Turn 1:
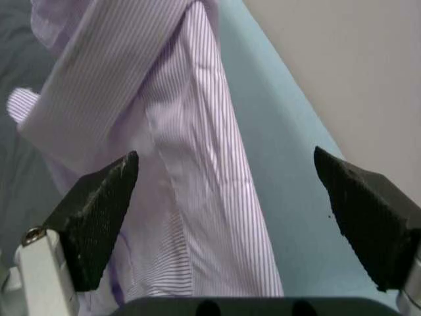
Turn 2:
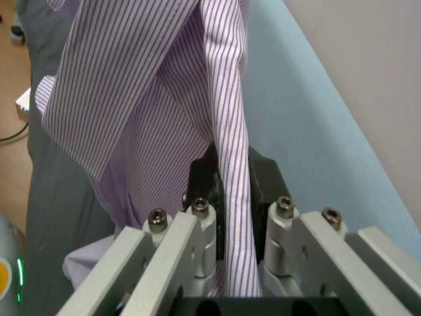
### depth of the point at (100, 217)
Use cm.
The camera sees the point at (100, 217) at a depth of 50.4 centimeters.

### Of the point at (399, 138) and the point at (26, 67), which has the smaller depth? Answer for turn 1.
Of the point at (399, 138) and the point at (26, 67), the camera is closer to the point at (399, 138).

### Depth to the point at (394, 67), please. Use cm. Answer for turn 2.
From the lens, the point at (394, 67) is about 49.0 centimeters away.

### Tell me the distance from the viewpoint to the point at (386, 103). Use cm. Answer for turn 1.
The distance between the lens and the point at (386, 103) is 48.2 centimeters.

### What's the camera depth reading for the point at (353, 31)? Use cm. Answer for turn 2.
The distance between the lens and the point at (353, 31) is 55.5 centimeters.

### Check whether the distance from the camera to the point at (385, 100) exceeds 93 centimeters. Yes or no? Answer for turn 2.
No.

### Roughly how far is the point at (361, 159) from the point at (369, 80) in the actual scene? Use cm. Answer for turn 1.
The point at (361, 159) and the point at (369, 80) sit about 14.3 centimeters from each other.

